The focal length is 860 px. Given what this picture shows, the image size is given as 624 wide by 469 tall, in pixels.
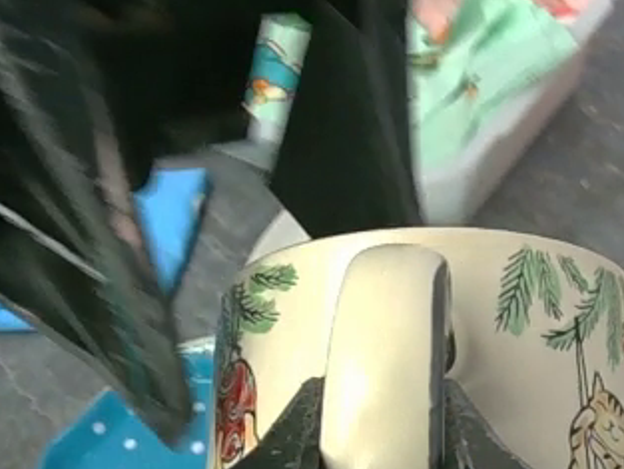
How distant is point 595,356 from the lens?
0.171m

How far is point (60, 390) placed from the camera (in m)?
0.617

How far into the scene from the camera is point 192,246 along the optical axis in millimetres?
677

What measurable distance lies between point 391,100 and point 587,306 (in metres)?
0.072

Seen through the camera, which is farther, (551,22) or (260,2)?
(551,22)

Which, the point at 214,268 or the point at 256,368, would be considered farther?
the point at 214,268

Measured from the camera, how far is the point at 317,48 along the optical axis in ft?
0.746

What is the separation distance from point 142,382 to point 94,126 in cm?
5.2

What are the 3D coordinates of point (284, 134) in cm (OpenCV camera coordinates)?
(-0.7, -2.8, 24.6)

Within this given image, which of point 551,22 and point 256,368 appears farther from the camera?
point 551,22

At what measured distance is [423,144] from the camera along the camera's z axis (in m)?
0.608

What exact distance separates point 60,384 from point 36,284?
44.9cm

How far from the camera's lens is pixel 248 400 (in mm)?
172

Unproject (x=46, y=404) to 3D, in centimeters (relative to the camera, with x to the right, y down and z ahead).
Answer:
(-18.3, 11.9, 61.3)

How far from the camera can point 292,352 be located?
16.8cm

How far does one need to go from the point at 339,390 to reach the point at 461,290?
0.058 metres

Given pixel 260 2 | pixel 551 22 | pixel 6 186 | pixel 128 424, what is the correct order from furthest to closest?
1. pixel 551 22
2. pixel 128 424
3. pixel 260 2
4. pixel 6 186

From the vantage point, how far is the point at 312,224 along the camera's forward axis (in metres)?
0.242

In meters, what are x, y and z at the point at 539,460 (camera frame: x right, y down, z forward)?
(0.042, 0.042, 0.155)

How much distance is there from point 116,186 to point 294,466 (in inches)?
3.39

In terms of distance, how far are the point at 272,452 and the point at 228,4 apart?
13.7cm

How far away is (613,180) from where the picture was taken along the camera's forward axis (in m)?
0.606

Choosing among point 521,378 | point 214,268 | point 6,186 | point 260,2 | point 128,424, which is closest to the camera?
point 521,378
